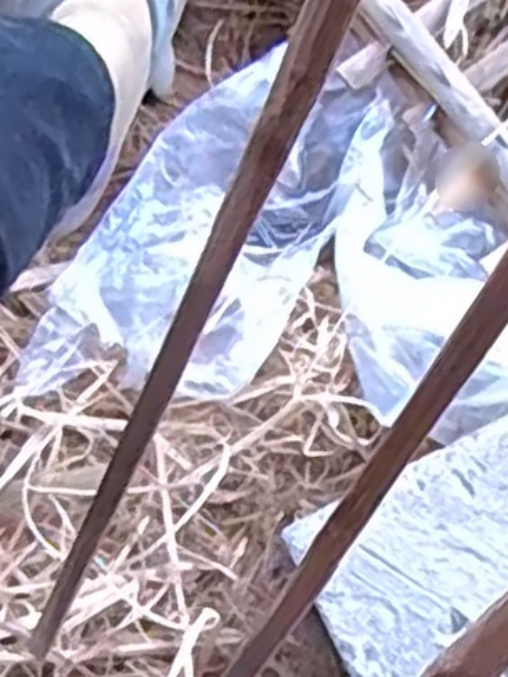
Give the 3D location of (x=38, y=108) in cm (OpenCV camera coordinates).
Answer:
(-10.1, -10.7, 47.7)

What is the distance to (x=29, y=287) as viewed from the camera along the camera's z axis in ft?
2.23

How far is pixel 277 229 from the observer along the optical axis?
2.330 ft

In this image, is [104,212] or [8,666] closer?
[8,666]

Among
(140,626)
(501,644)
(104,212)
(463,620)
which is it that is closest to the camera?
(501,644)

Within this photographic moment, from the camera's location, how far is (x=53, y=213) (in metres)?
0.49

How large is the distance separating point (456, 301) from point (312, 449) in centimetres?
13.2

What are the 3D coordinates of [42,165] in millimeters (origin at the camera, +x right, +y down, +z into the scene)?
(-99, -80, 472)

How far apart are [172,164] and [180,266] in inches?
2.92

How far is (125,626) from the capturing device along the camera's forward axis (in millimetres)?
603

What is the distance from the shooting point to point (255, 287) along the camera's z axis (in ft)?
2.22

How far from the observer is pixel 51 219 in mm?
497

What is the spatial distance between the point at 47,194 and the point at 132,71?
0.696 feet

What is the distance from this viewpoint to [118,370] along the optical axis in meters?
0.66

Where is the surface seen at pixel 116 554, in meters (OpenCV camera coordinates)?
(-0.087, 0.138, 0.629)

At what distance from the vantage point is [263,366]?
0.66 metres

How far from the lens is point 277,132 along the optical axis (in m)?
0.26

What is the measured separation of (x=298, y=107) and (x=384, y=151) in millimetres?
448

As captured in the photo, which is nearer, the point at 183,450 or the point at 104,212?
the point at 183,450

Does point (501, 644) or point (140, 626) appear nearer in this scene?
point (501, 644)

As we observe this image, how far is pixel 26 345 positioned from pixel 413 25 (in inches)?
13.44

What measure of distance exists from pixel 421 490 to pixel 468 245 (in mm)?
188

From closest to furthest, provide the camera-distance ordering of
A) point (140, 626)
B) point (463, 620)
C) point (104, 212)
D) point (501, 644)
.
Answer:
point (501, 644)
point (463, 620)
point (140, 626)
point (104, 212)
